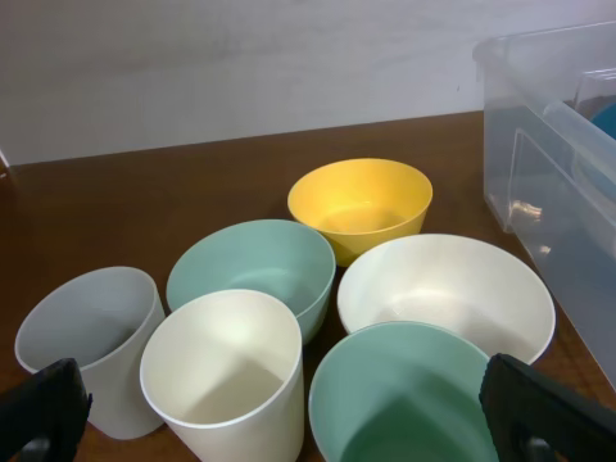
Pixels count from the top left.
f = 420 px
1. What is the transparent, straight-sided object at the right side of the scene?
It is a clear plastic container.
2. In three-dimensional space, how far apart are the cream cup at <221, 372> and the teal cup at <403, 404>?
Roughly 9.9 cm.
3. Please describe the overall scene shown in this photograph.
Several open cups and bowls in white, cream, green and yellow are grouped together on a dark brown wooden surface. A clear plastic container stands at the right, and a pale wall is visible behind. Two dark gripper fingers appear at the lower left and lower right edges.
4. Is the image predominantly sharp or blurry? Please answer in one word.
Sharp
